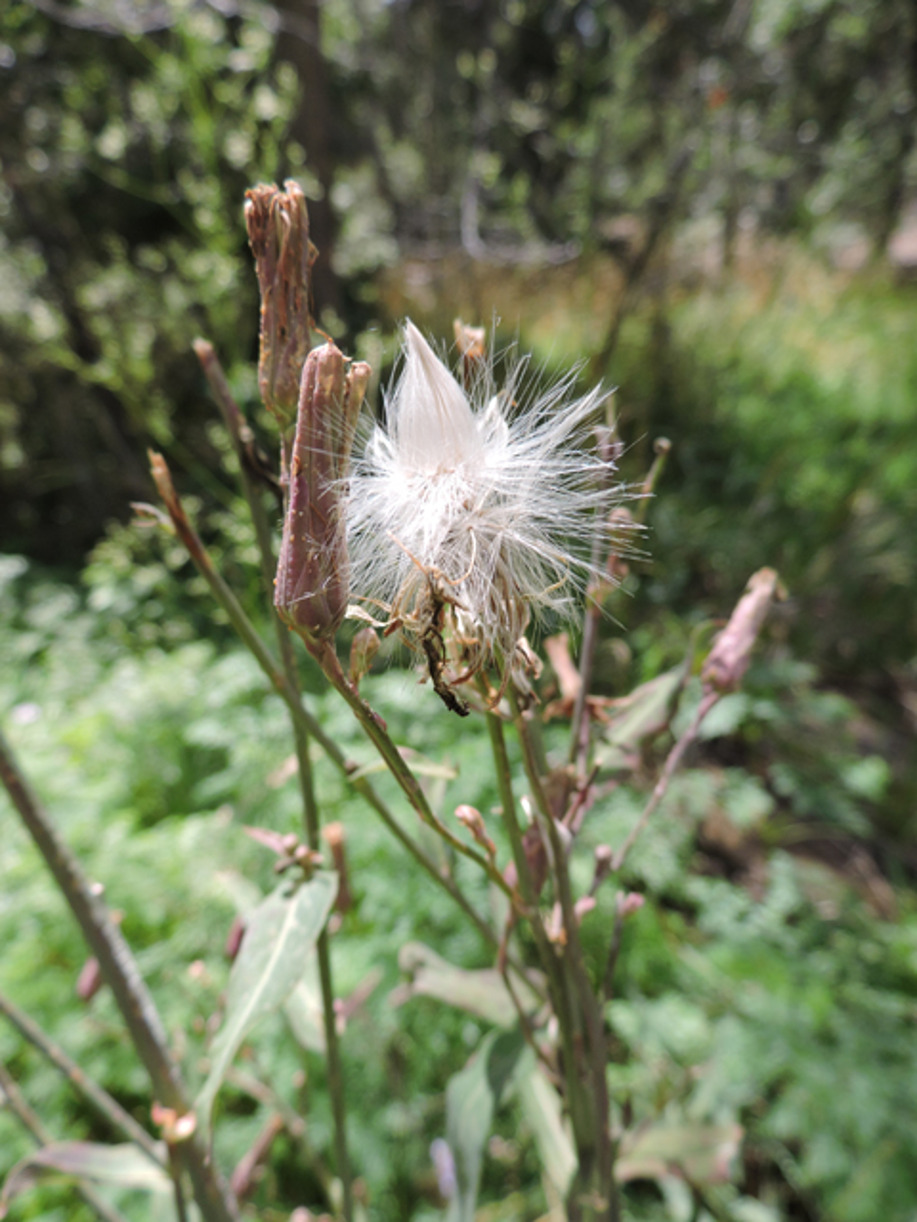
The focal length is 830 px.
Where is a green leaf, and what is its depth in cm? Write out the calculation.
Pixel: (268, 969)
Edge pixels: (197, 1117), (321, 871)
Size in pixels = √((321 - 197)² + (1117 - 871)²) = 275 px
Real size ≈ 2.0 cm
Depth = focal length × real size / size in pixels = 830 × 2.0 / 275 = 6.0 cm
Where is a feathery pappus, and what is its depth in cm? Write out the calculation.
Pixel: (476, 516)
Edge pixels: (449, 707), (491, 363)
Size in pixels = √((491 - 449)² + (707 - 363)²) = 347 px
Real size ≈ 2.2 cm
Depth = focal length × real size / size in pixels = 830 × 2.2 / 347 = 5.3 cm
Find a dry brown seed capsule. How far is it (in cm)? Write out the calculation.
Pixel: (319, 499)
Edge pixels: (308, 644), (335, 346)
Size in pixels = √((335 - 308)² + (644 - 346)²) = 299 px
Real size ≈ 1.6 cm
Depth = focal length × real size / size in pixels = 830 × 1.6 / 299 = 4.4 cm
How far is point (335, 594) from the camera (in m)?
0.046
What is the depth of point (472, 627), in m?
0.049
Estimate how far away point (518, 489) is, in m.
0.055
